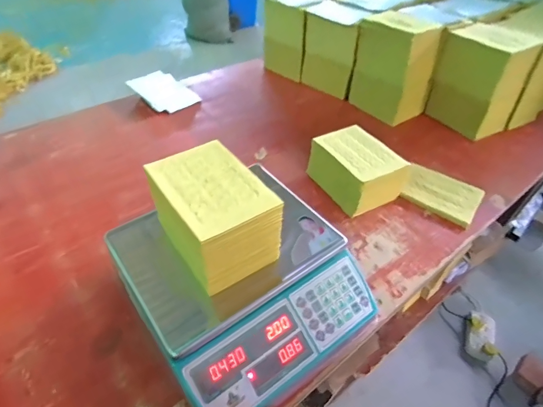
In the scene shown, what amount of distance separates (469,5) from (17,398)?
150.6 centimetres

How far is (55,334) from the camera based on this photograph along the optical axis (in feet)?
1.62

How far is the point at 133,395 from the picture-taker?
1.466ft

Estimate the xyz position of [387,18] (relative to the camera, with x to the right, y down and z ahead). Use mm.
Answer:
(278, -446, 856)

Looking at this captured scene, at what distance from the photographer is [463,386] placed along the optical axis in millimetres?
1344

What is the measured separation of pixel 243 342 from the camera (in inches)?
17.41

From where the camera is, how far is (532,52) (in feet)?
2.71

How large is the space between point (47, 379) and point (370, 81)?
940 mm

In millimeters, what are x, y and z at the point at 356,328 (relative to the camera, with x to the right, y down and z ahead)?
(125, 185, 522)

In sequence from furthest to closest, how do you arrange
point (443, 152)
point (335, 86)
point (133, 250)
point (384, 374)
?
1. point (384, 374)
2. point (335, 86)
3. point (443, 152)
4. point (133, 250)

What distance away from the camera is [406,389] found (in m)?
1.33

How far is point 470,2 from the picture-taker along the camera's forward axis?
1154 mm

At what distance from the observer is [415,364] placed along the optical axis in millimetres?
1371

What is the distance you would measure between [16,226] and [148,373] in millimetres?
397

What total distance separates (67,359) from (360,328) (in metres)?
0.42

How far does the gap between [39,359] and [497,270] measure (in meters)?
1.90

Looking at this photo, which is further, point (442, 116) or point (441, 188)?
point (442, 116)

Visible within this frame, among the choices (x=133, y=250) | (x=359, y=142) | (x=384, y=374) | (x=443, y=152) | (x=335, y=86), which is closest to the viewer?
(x=133, y=250)

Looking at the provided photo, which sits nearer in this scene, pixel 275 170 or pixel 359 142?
pixel 359 142

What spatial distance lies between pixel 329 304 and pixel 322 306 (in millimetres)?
12

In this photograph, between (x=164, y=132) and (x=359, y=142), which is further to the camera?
(x=164, y=132)

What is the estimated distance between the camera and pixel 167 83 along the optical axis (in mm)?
967

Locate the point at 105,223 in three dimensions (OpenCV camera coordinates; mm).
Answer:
(-323, 38, 648)
